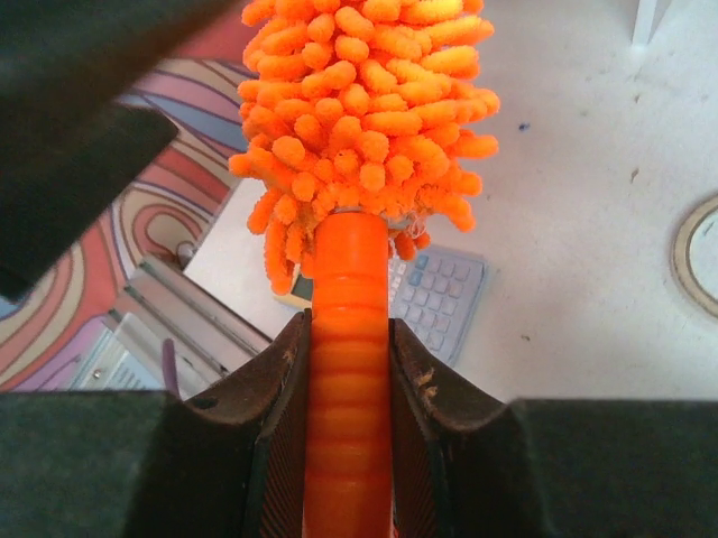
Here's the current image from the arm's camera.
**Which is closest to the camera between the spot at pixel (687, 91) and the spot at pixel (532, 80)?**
spot at pixel (687, 91)

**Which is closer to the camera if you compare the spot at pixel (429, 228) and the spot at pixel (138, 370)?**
spot at pixel (429, 228)

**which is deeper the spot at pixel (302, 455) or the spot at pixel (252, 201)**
spot at pixel (252, 201)

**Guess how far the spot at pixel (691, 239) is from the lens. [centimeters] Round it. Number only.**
27

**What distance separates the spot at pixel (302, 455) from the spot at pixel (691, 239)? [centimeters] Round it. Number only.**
28

